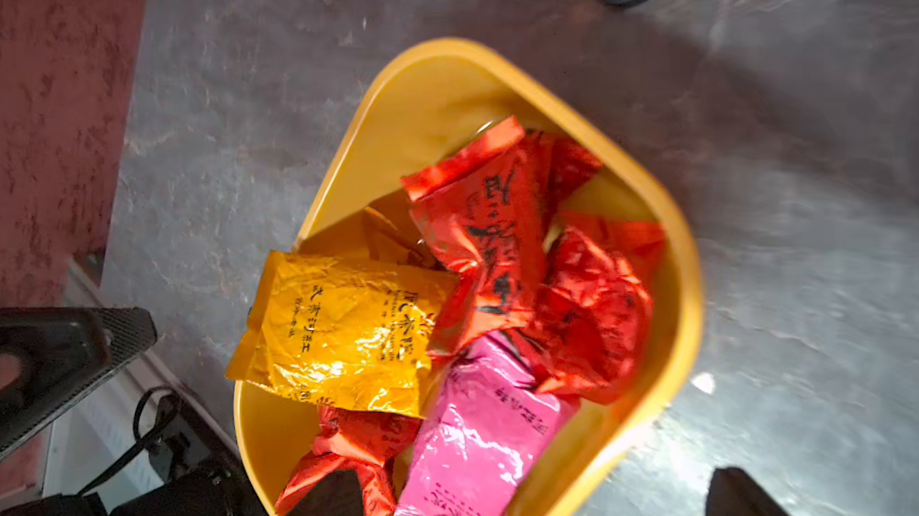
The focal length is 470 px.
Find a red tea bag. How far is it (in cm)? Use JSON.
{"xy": [584, 337], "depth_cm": 18.3}
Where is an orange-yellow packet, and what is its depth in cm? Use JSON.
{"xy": [334, 346], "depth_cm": 19.5}
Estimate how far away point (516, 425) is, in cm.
20.2
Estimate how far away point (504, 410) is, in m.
0.20
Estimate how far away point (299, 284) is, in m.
0.20
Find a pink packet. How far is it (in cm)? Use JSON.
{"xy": [491, 427], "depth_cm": 20.3}
